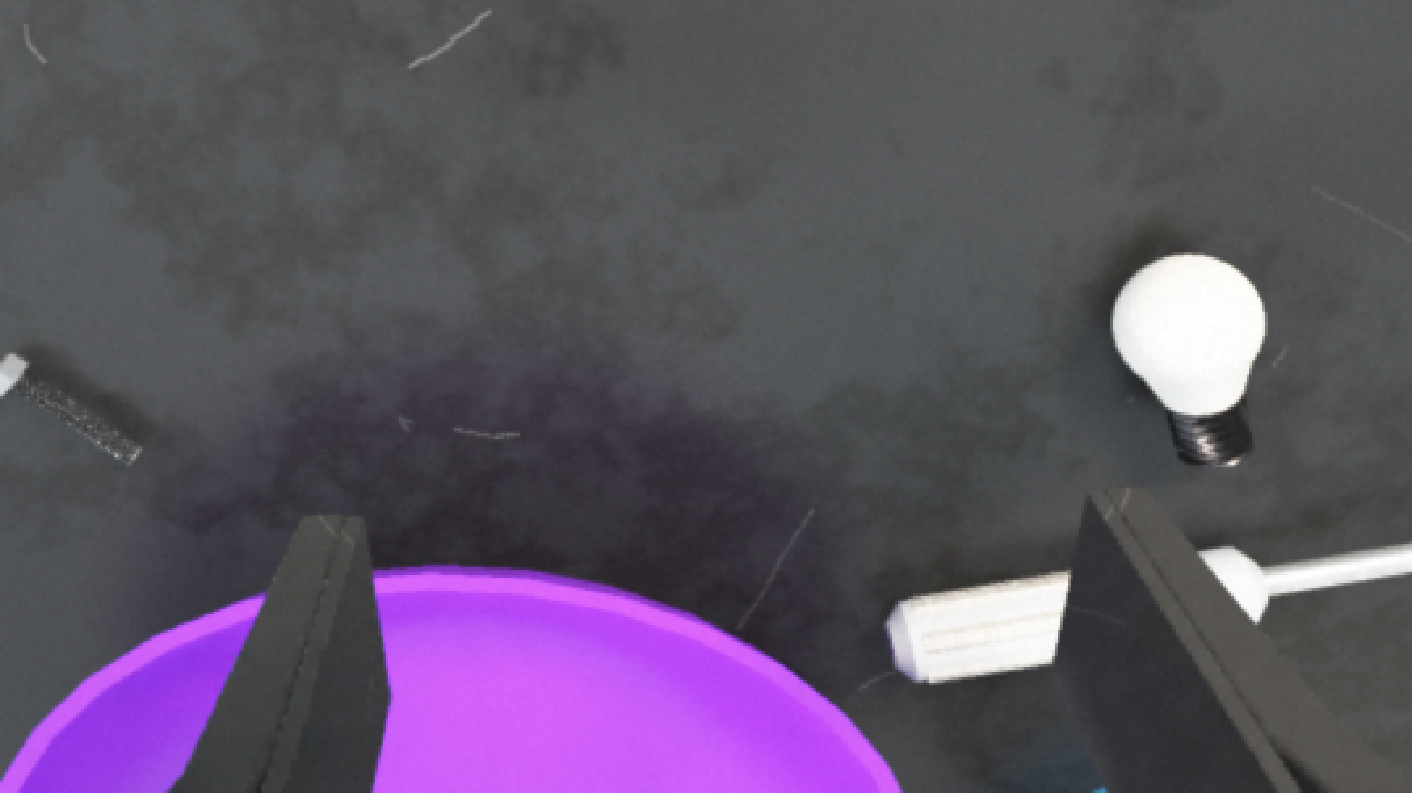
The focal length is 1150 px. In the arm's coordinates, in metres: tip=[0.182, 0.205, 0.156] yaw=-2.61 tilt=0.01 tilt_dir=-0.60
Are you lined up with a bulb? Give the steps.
Bulb: pixel (1195, 353)
Spot straight below the gripper: (672, 245)
Gap right in the image ≈ 0.076 m
Gap up in the image ≈ -0.010 m
Image right, in the arm's axes = (cos(yaw), sin(yaw)) = (cos(-2.61), sin(-2.61)) = (-0.862, -0.507)
Image up, in the arm's axes = (-sin(yaw), cos(yaw)) = (0.507, -0.862)
Move = gap right × image right + gap up × image up = 0.076 × (-0.862, -0.507) + (-0.010) × (0.507, -0.862) = (-0.071, -0.030) m
New position = tip + move = (0.182, 0.205) + (-0.071, -0.030) = (0.111, 0.175) m
Distance to move = √((-0.071)² + (-0.030)²) = 0.077 m
Lined up (within 0.02 m)? 0.077 ≥ 0.02, so no
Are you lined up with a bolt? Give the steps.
Bolt: pixel (59, 408)
Spot straight below the gripper: (672, 245)
Gap right in the image ≈ -0.100 m
Gap up in the image ≈ -0.024 m
Image right, in the arm's axes = (cos(yaw), sin(yaw)) = (cos(-2.61), sin(-2.61)) = (-0.862, -0.507)
Image up, in the arm's axes = (-sin(yaw), cos(yaw)) = (0.507, -0.862)
Move = gap right × image right + gap up × image up = -0.100 × (-0.862, -0.507) + (-0.024) × (0.507, -0.862) = (0.074, 0.071) m
New position = tip + move = (0.182, 0.205) + (0.074, 0.071) = (0.256, 0.276) m
Distance to move = √(0.074² + 0.071²) = 0.103 m
Lined up (within 0.02 m)? 0.103 ≥ 0.02, so no
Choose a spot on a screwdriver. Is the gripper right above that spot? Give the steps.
Screwdriver: pixel (1035, 607)
Spot straight below the gripper: (672, 245)
Gap right in the image ≈ 0.064 m
Gap up in the image ≈ -0.067 m
Image right, in the arm's axes = (cos(yaw), sin(yaw)) = (cos(-2.61), sin(-2.61)) = (-0.862, -0.507)
Image up, in the arm's axes = (-sin(yaw), cos(yaw)) = (0.507, -0.862)
Move = gap right × image right + gap up × image up = 0.064 × (-0.862, -0.507) + (-0.067) × (0.507, -0.862) = (-0.089, 0.025) m
New position = tip + move = (0.182, 0.205) + (-0.089, 0.025) = (0.093, 0.230) m
Distance to move = √((-0.089)² + 0.025²) = 0.092 m
Lined up (within 0.02 m)? 0.092 ≥ 0.02, so no
